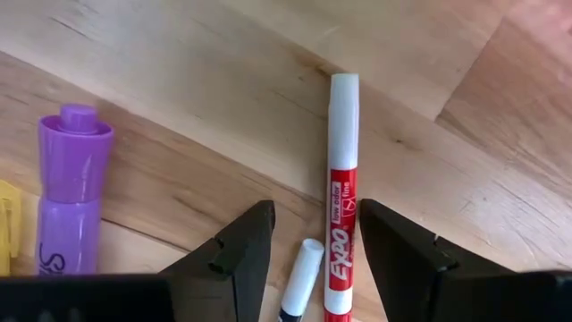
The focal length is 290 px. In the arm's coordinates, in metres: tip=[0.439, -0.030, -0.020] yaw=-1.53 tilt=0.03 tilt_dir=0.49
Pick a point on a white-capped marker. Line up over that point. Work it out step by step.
White-capped marker: at (299, 274)
Spot straight below the gripper: (319, 211)
Offset right in the image: about -0.007 m
Offset up in the image: about -0.016 m
Image right, in the arm's axes = (cos(yaw), sin(yaw)) = (cos(-1.53), sin(-1.53)) = (0.041, -0.999)
Image up, in the arm's axes = (-sin(yaw), cos(yaw)) = (0.999, 0.041)
Move = offset right * image right + offset up * image up = -0.007 * (0.041, -0.999) + (-0.016) * (0.999, 0.041) = (-0.016, 0.006) m
Goal = tip + move = (0.439, -0.030) + (-0.016, 0.006) = (0.423, -0.024) m
Distance to move = sqrt((-0.016)^2 + 0.006^2) = 0.017 m
Lined up to begin with (within 0.02 m)? 0.017 < 0.02, so yes
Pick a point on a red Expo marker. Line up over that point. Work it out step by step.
Red Expo marker: at (342, 179)
Spot straight below the gripper: (319, 211)
Offset right in the image: about 0.005 m
Offset up in the image: about 0.021 m
Image right, in the arm's axes = (cos(yaw), sin(yaw)) = (cos(-1.53), sin(-1.53)) = (0.041, -0.999)
Image up, in the arm's axes = (-sin(yaw), cos(yaw)) = (0.999, 0.041)
Move = offset right * image right + offset up * image up = 0.005 * (0.041, -0.999) + 0.021 * (0.999, 0.041) = (0.021, -0.004) m
Goal = tip + move = (0.439, -0.030) + (0.021, -0.004) = (0.460, -0.034) m
Distance to move = sqrt(0.021^2 + (-0.004)^2) = 0.021 m
Lined up to begin with (within 0.02 m)? 0.021 >= 0.02, so no
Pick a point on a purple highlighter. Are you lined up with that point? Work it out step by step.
Purple highlighter: at (66, 187)
Spot straight below the gripper: (319, 211)
Offset right in the image: about -0.073 m
Offset up in the image: about 0.020 m
Image right, in the arm's axes = (cos(yaw), sin(yaw)) = (cos(-1.53), sin(-1.53)) = (0.041, -0.999)
Image up, in the arm's axes = (-sin(yaw), cos(yaw)) = (0.999, 0.041)
Move = offset right * image right + offset up * image up = -0.073 * (0.041, -0.999) + 0.020 * (0.999, 0.041) = (0.017, 0.074) m
Goal = tip + move = (0.439, -0.030) + (0.017, 0.074) = (0.456, 0.044) m
Distance to move = sqrt(0.017^2 + 0.074^2) = 0.076 m
Lined up (within 0.02 m)? 0.076 >= 0.02, so no
